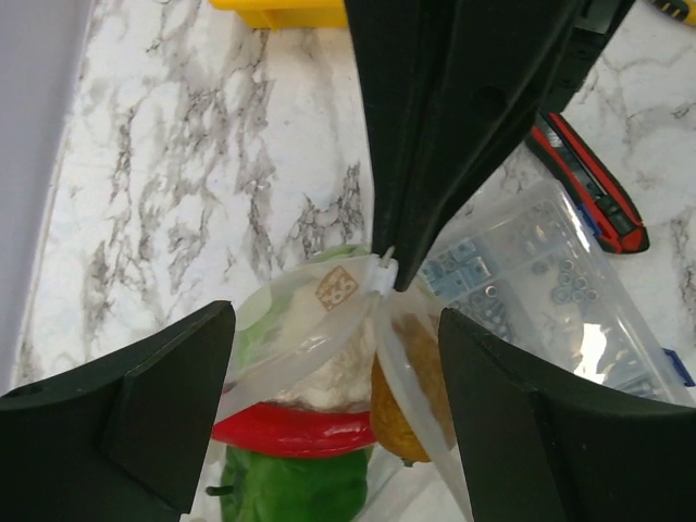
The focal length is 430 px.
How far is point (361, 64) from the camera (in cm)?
10.4
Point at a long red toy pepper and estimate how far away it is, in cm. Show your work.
Pixel: (272, 430)
Endpoints: (292, 456), (295, 409)
Apparent size = √((295 - 292)² + (456 - 409)²) = 47 px
True size ≈ 2.4 cm
Distance = focal length × true size / apparent size = 430 × 2.4 / 47 = 22.0 cm
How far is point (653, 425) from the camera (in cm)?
4.4
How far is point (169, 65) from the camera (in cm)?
43.8
